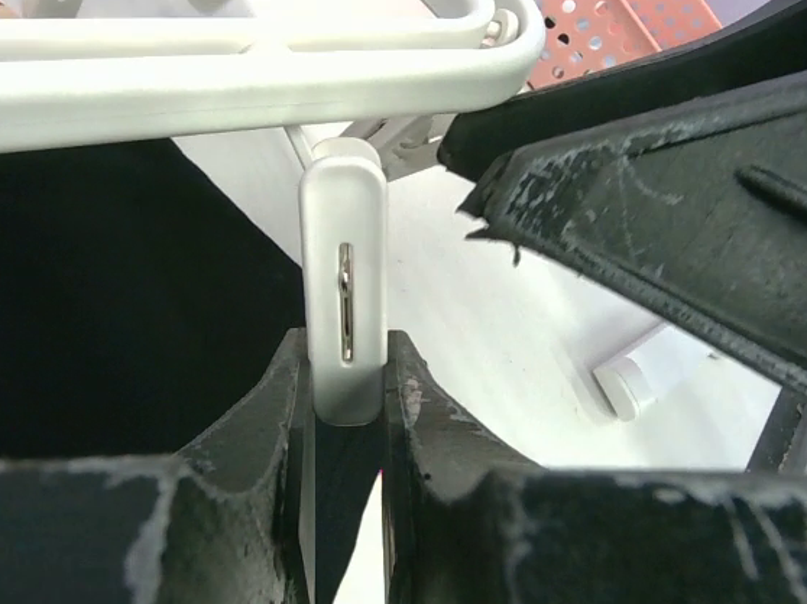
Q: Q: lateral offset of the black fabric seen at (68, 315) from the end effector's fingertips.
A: Something like 8cm left.
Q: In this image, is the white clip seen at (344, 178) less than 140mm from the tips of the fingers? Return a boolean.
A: true
